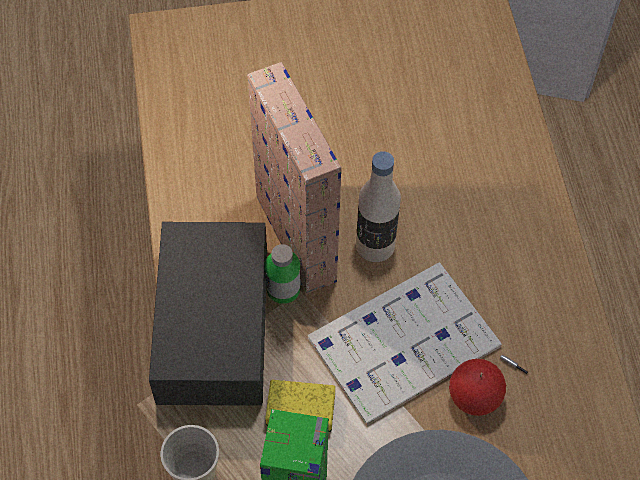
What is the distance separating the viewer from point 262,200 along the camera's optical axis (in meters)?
1.85

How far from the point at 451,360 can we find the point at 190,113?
599 millimetres

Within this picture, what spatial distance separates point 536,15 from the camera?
2.52 metres

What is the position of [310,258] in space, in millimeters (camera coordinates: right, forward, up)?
(-14, 1708, -26)

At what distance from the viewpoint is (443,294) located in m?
1.79

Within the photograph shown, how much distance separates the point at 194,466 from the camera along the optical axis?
65.22 inches

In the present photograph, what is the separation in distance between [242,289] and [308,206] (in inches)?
7.44

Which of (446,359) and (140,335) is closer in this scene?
(446,359)

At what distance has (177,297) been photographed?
5.562 ft

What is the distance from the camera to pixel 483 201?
1.88m

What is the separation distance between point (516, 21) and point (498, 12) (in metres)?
0.49

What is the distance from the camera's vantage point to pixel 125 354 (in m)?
2.41

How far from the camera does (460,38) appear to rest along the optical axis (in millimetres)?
2047

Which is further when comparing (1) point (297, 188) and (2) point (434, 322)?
(2) point (434, 322)

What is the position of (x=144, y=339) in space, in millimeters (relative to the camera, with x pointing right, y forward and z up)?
(-354, 2427, -201)

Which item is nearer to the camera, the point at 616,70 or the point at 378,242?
the point at 378,242

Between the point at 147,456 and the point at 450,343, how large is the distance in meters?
0.81

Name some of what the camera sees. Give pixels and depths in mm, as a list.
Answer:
- book (403, 342): 1746 mm
- sponge (301, 399): 1681 mm
